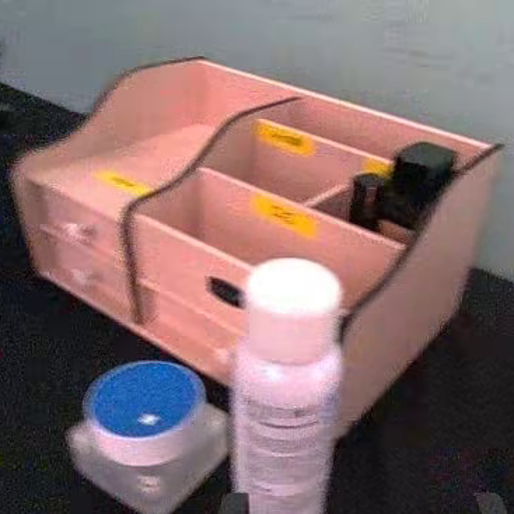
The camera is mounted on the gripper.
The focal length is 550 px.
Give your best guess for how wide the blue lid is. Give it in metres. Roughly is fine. 0.06
